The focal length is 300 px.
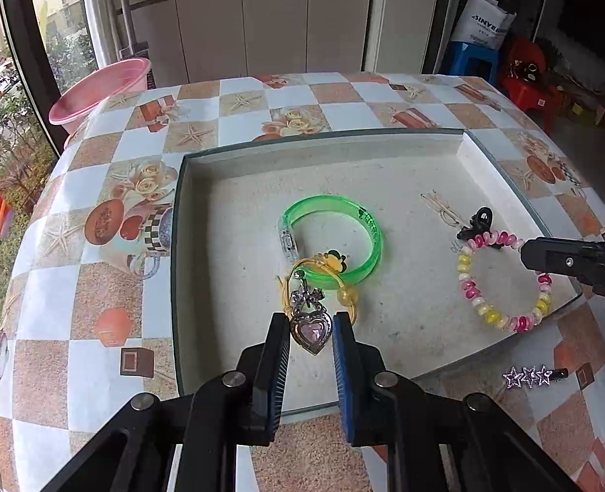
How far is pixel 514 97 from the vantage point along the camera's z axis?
1.296 m

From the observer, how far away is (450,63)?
4.195ft

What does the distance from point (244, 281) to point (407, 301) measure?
116 mm

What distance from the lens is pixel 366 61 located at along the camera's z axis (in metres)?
1.310

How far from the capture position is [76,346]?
0.164 meters

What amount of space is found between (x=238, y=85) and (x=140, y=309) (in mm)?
356

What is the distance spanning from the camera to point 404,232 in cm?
23.4

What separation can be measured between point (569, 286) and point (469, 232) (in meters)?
0.111

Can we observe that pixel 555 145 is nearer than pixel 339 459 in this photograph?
No

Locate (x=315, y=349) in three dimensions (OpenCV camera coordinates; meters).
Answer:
(0.006, 0.044, 0.124)

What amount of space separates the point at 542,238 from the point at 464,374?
0.103 meters

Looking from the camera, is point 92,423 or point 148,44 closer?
point 92,423

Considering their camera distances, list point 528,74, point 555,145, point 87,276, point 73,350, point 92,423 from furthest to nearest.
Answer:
point 528,74 > point 555,145 > point 87,276 > point 73,350 > point 92,423

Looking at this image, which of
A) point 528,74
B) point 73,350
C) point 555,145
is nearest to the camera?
point 73,350

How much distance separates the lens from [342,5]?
3.449ft

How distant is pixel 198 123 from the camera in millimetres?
332

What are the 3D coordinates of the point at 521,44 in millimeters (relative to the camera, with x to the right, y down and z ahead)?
(1364, -1272, 1199)

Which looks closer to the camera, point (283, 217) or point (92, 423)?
point (92, 423)

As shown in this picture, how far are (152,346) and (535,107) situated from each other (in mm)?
2037

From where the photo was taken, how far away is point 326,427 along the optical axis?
6.07 inches

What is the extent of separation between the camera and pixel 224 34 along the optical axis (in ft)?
3.578

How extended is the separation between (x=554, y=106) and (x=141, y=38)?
231.9 centimetres

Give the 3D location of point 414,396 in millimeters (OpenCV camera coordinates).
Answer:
(28, 38, 66)
